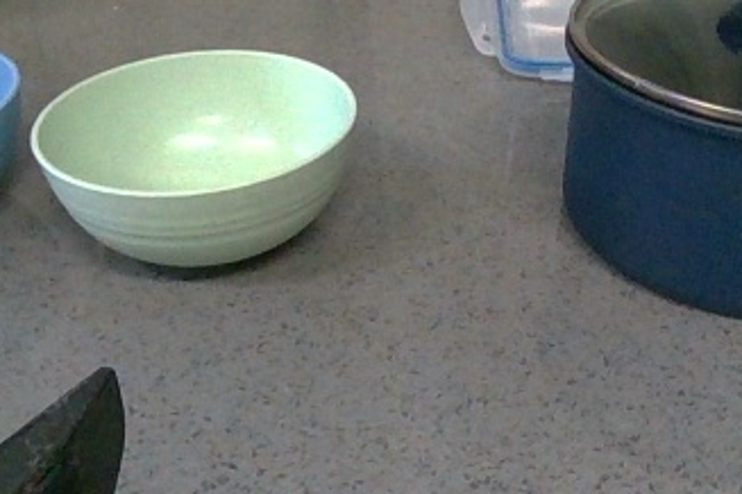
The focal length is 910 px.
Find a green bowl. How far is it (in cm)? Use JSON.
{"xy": [191, 159], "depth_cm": 42.4}
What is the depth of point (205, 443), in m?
0.291
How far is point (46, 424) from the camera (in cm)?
8.7
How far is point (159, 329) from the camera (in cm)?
33.9
